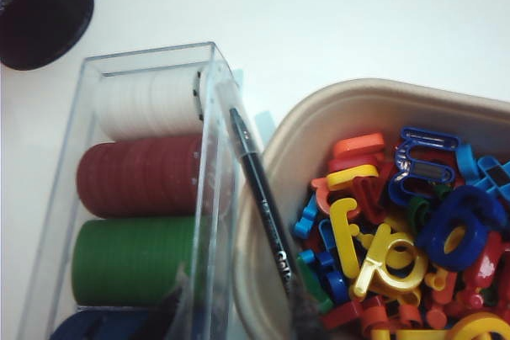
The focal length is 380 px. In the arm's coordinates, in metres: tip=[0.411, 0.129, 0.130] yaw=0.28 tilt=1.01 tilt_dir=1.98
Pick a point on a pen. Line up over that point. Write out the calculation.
Pen: pixel (262, 198)
Spot straight below the gripper: (278, 297)
Error right in the image ≈ -0.003 m
Error up in the image ≈ 0.032 m
Image right, in the arm's axes = (cos(yaw), sin(yaw)) = (cos(0.28), sin(0.28)) = (0.961, 0.276)
Image up, in the arm's axes = (-sin(yaw), cos(yaw)) = (-0.276, 0.961)
Move = error right × image right + error up × image up = -0.003 × (0.961, 0.276) + 0.032 × (-0.276, 0.961) = (-0.012, 0.030) m
New position = tip + move = (0.411, 0.129) + (-0.012, 0.030) = (0.399, 0.159) m
Distance to move = √((-0.012)² + 0.030²) = 0.032 m
Lined up already (within 0.02 m)? 0.032 ≥ 0.02, so no
